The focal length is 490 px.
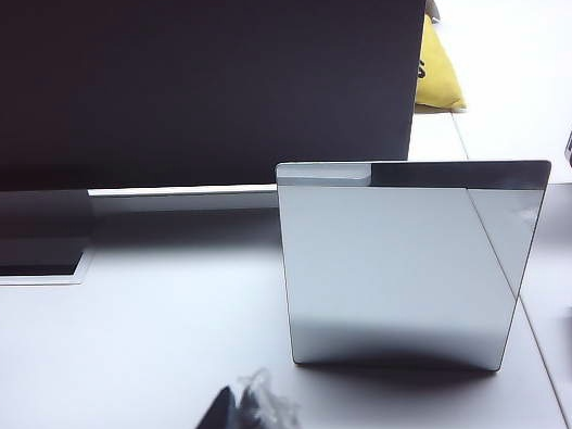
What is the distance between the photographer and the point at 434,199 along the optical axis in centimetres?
37.3

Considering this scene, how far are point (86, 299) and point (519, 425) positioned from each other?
47.5 centimetres

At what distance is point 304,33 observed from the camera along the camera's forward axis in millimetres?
529

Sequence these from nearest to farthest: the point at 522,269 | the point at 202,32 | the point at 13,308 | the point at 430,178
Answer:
the point at 430,178, the point at 522,269, the point at 202,32, the point at 13,308

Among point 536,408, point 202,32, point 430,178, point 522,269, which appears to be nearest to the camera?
point 430,178

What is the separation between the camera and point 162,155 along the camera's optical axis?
65.5 centimetres

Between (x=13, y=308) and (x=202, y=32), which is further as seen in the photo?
(x=13, y=308)

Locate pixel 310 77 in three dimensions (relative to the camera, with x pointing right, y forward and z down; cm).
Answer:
(2.9, 56.4, -15.8)

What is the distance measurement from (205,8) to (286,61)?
103mm

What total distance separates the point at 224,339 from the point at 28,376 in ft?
0.67

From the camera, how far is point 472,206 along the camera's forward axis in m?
0.37

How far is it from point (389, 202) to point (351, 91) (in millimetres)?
238

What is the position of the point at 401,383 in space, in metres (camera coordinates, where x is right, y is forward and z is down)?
(0.111, 0.486, 0.164)

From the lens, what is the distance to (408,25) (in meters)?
0.52

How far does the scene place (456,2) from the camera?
3.733 feet

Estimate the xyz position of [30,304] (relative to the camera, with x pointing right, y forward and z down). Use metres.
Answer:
(-0.303, 0.592, 0.107)

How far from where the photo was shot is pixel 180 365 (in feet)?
1.70

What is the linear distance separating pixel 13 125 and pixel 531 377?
66.0cm

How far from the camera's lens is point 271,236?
0.64 metres

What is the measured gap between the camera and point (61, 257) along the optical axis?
64.2cm

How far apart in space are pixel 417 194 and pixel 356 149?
0.879 feet

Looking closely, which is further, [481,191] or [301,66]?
[301,66]

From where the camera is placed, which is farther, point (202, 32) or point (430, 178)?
point (202, 32)
